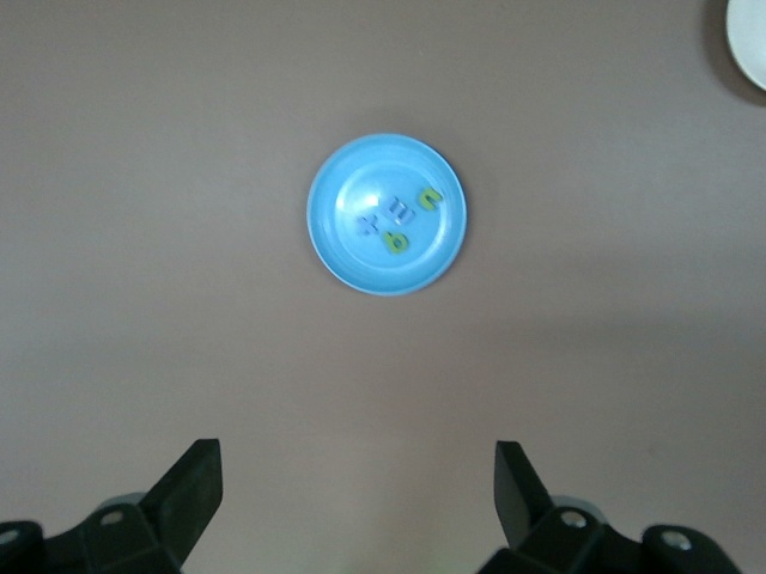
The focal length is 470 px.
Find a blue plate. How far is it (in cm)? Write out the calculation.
Position in the image: (387, 215)
Edges: (387, 134), (387, 294)
Size in the image = 294 - 134 = 160 px
Physical size: about 19.9 cm
Depth = focal length * physical size / size in the image = 470 * 19.9 / 160 = 58.5 cm
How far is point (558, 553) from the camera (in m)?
0.093
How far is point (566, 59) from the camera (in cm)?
55.6
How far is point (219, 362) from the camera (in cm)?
65.9
